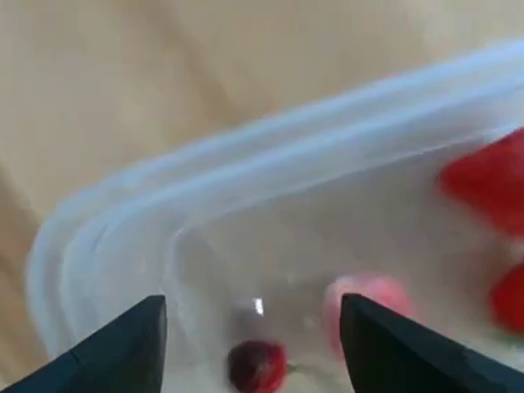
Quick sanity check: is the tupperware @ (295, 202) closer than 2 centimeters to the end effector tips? Nope
